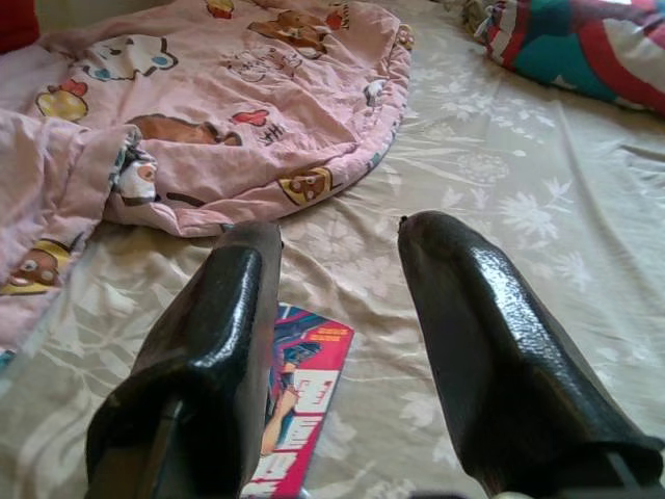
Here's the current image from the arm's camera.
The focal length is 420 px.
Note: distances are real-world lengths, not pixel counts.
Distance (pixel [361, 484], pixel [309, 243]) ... 10.8 inches.
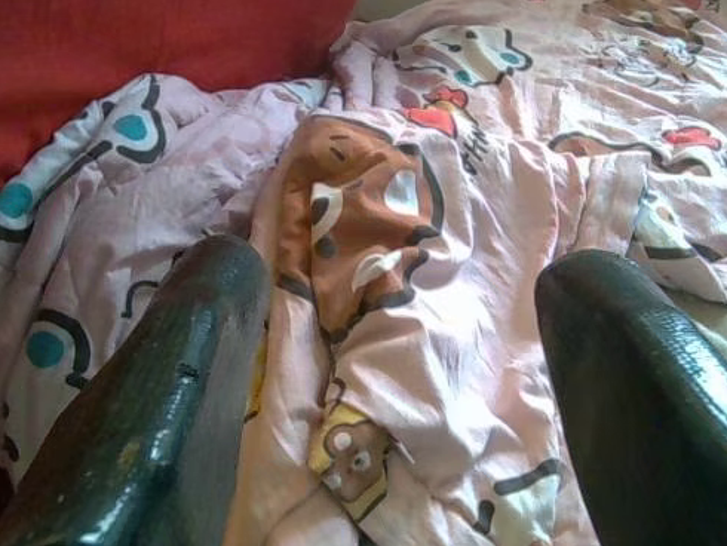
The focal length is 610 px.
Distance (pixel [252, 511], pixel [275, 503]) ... 0.6 inches.
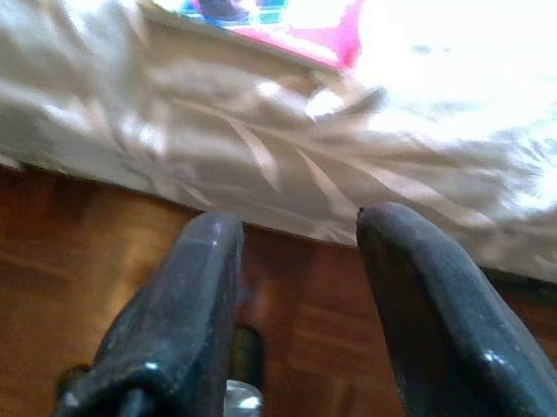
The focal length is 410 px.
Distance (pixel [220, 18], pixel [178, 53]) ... 1.6 inches.
